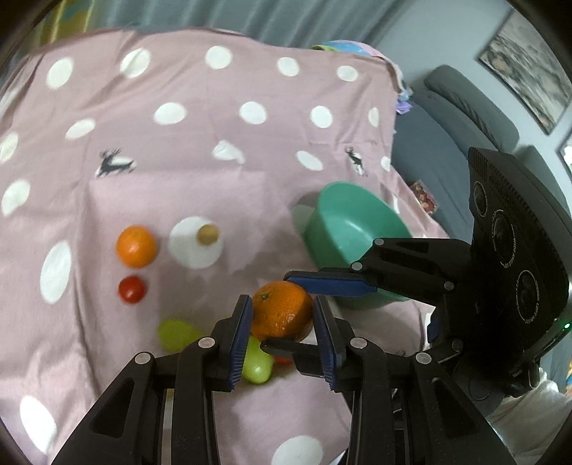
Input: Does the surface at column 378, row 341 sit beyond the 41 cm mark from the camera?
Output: No.
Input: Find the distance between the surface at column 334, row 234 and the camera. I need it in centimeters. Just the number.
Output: 37
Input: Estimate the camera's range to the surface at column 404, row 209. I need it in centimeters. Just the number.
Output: 65
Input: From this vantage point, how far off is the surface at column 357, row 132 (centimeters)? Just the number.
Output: 58
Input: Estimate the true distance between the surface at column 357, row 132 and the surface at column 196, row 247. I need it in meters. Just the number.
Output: 0.57
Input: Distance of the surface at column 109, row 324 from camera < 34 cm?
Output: Yes.
